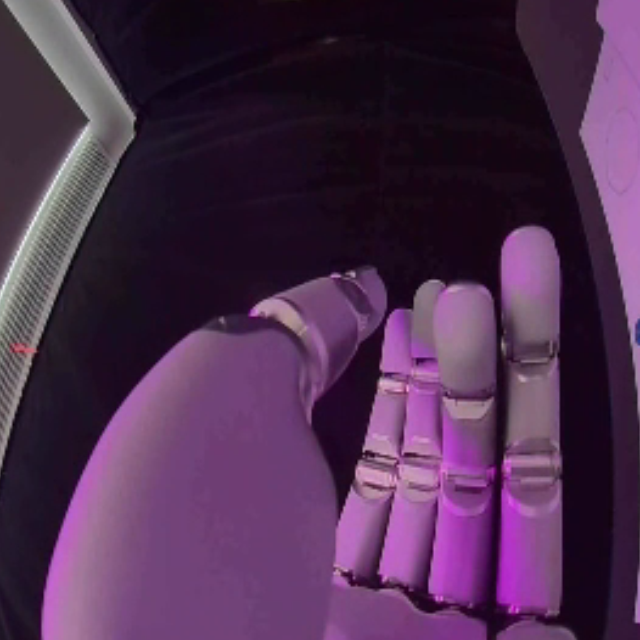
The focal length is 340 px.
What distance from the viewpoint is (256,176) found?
3.160 ft

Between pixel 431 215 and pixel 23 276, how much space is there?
1468 mm

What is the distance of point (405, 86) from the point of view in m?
0.941

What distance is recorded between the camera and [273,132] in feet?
3.377

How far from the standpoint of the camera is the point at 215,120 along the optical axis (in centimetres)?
120.6

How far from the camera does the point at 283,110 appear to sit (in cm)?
107.0

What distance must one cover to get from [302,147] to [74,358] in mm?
930

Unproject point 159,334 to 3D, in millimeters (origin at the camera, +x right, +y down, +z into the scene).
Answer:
(-437, 21, 840)

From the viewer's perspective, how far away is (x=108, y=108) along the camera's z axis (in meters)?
1.441

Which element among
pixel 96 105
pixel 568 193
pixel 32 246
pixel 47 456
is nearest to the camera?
pixel 568 193

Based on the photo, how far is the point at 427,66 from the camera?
95.7 centimetres

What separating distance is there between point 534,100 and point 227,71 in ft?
4.012

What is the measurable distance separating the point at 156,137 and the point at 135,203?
0.357 m

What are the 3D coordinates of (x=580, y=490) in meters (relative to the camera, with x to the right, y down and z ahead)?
(0.447, 0.210, 0.424)

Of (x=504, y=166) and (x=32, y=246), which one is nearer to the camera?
(x=504, y=166)

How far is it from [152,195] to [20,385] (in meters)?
0.783

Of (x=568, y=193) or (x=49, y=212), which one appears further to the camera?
(x=49, y=212)

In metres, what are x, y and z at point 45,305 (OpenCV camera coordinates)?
(-1.110, -0.096, 1.071)

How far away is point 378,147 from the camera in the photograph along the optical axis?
0.856 meters

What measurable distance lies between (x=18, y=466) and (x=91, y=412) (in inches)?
18.94

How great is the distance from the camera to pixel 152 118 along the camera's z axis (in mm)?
1489

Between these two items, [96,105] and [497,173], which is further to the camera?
[96,105]

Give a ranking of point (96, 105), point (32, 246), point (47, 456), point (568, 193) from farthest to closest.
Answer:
point (96, 105) → point (32, 246) → point (47, 456) → point (568, 193)
